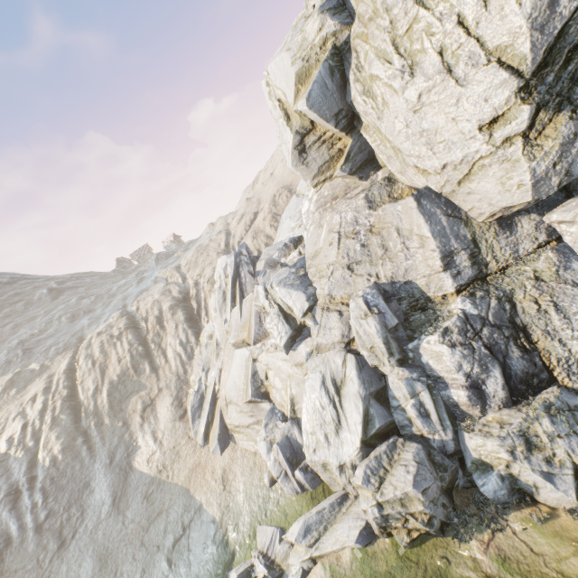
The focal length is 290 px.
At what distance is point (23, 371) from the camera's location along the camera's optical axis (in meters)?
42.5

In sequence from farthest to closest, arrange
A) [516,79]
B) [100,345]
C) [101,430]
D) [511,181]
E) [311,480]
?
[100,345] > [101,430] > [311,480] > [511,181] > [516,79]

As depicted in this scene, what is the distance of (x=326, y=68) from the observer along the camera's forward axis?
48.6ft

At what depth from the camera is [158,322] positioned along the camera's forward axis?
37.5 m

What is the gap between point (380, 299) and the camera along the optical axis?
47.4ft

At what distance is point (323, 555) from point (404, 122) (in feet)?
65.0

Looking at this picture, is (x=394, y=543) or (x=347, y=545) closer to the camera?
(x=394, y=543)

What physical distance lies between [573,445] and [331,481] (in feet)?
33.8

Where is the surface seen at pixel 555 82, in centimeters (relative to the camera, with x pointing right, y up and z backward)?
(879, 679, -952)

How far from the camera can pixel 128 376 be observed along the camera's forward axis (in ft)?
109

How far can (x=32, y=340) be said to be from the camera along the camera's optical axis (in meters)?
50.6

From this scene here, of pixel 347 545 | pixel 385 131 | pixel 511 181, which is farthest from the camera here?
pixel 385 131

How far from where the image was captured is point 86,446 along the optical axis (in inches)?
1097

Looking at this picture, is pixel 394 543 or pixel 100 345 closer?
pixel 394 543

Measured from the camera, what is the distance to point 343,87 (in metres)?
15.4

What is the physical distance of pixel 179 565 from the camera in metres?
17.3

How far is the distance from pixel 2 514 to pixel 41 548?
600 centimetres

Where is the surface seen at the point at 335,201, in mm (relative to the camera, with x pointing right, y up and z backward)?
(3108, 5824, -19312)

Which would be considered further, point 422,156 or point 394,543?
point 422,156

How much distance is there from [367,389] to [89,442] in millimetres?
29108

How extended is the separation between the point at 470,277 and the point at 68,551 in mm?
32610

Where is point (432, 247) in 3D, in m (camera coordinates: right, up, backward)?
(6.78, 1.99, -13.68)

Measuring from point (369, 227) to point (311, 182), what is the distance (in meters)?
6.55
